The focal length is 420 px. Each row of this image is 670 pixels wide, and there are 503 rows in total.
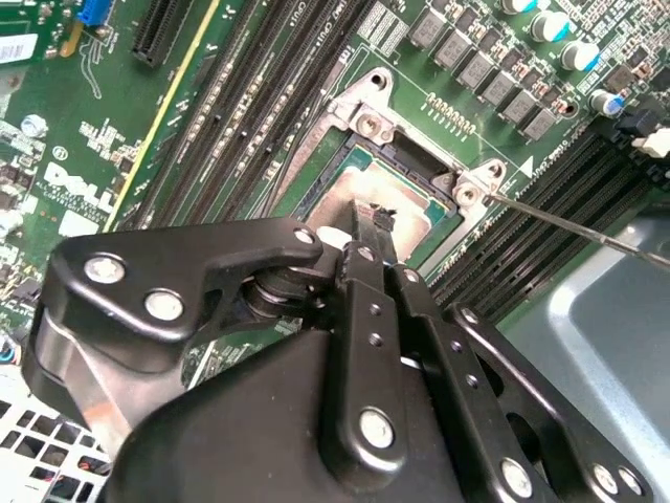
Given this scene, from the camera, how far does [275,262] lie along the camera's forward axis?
0.101 meters

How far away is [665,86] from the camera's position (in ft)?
0.468

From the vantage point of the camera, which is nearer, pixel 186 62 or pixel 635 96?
pixel 186 62

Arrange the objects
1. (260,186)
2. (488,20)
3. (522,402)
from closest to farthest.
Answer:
(522,402), (488,20), (260,186)

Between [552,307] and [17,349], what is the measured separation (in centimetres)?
23.7

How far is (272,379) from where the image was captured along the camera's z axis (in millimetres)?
70

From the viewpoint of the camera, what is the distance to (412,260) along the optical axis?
7.00 inches

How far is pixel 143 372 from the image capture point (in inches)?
2.60

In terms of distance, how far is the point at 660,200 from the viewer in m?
0.164

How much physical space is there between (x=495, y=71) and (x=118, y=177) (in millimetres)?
141

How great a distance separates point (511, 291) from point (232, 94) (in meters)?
0.142

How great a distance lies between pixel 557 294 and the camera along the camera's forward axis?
0.185m

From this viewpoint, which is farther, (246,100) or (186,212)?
(186,212)

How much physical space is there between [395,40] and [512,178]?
6.8 cm

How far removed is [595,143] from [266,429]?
0.151 metres

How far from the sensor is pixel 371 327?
0.085 m

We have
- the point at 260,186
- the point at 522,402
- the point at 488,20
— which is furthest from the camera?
the point at 260,186

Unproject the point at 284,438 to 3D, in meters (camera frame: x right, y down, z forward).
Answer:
(-0.007, 0.028, 0.061)

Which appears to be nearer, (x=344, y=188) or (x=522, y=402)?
(x=522, y=402)

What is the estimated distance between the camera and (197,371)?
0.208 m

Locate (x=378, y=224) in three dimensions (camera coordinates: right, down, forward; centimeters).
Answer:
(1.6, -0.9, 15.2)

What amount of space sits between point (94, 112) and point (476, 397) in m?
0.152

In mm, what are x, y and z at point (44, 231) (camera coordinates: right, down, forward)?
(-120, -8, 170)
